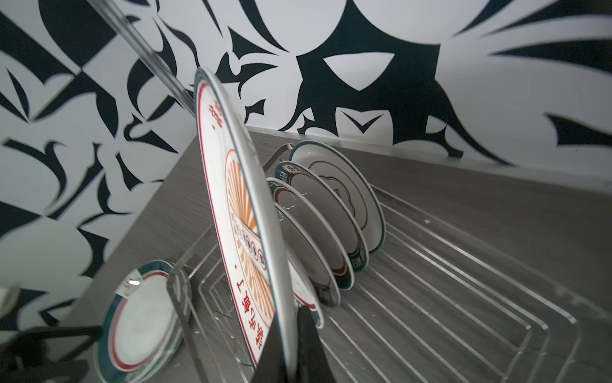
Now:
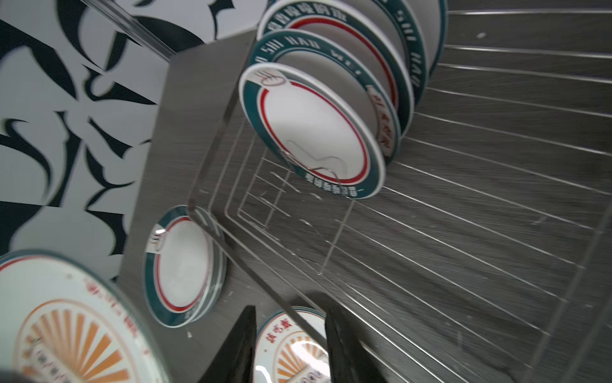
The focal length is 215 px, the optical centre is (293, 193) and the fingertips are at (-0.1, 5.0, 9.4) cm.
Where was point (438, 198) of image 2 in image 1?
[372, 343]
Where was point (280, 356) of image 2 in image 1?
out of view
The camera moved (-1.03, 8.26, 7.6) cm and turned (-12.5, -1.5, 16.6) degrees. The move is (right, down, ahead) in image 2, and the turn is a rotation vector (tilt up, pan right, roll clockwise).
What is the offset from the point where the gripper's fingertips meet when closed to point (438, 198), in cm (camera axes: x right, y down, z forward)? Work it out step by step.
Match in image 1: (372, 343)
Lens distortion: small, but non-square pixels can throw off triangulation
Estimated depth ≈ 25.3 cm
Right of the camera ≈ 17.2 cm
Down from the camera ≈ 0.5 cm
From the fingertips = (right, down, depth) - fingertips = (17.2, 0.5, 25.3) - (-0.1, 5.0, 9.4) = (17.3, -4.5, 15.9) cm
Between the fingers? no
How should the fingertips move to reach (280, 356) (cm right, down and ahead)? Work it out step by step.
Match in image 1: out of view, so can't triangulate
Estimated depth ≈ 30.3 cm
Right of the camera ≈ -1.7 cm
Down from the camera ≈ 21.6 cm
From the fingertips = (right, down, depth) - fingertips = (-1.7, 21.6, 30.3) - (-0.1, 5.0, 9.4) = (-1.6, 16.6, 20.9) cm
Between the fingers? no
